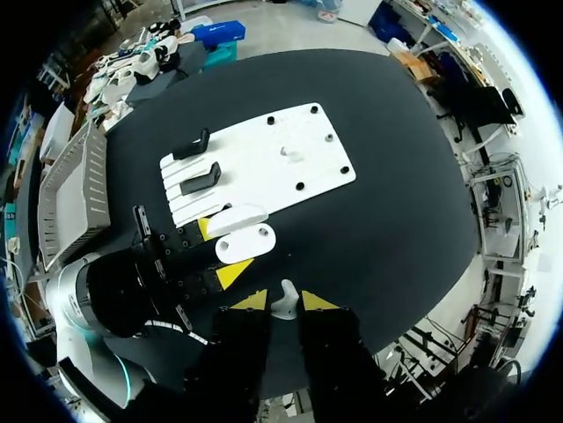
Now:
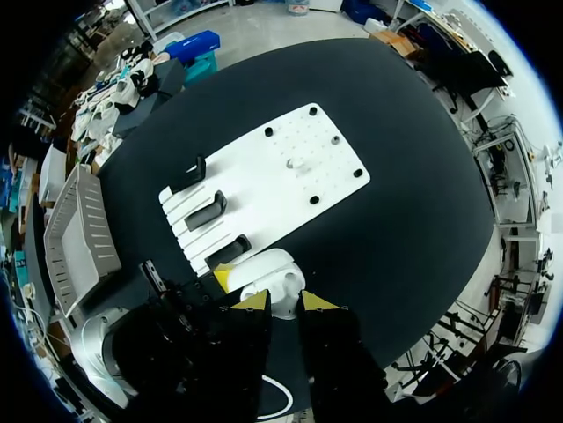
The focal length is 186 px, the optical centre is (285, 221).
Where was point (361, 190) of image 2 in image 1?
[346, 186]
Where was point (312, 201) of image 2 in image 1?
[298, 187]
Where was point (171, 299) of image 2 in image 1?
[153, 242]
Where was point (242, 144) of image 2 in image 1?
[244, 128]
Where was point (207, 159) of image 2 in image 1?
[211, 135]
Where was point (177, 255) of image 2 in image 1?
[165, 217]
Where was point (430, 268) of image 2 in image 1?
[405, 274]
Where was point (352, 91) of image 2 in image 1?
[354, 98]
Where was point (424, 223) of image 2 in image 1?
[404, 229]
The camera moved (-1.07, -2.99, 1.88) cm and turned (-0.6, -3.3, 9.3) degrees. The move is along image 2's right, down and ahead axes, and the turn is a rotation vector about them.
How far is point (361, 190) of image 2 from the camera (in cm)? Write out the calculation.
Match in image 1: (346, 186)
Lens distortion: too large to triangulate
Depth ≈ 26.5 cm
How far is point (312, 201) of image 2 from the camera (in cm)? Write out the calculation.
Match in image 1: (298, 187)
Lens distortion: small
Corrected for the turn = (298, 187) rotated by (0.6, 3.3, -9.3) degrees = (303, 182)
Parallax in y = 182 - 201 = -19 px
Pixels from centre = 182 - 221 = -39 px
Depth = (focal length · move down - pixels from centre · move ahead) / parallax = (186 · (-2.99) - (-39) · 1.88) / (-19) = (-556.14 - (-73.32)) / (-19) = -482.82 / (-19) = 25.4 cm
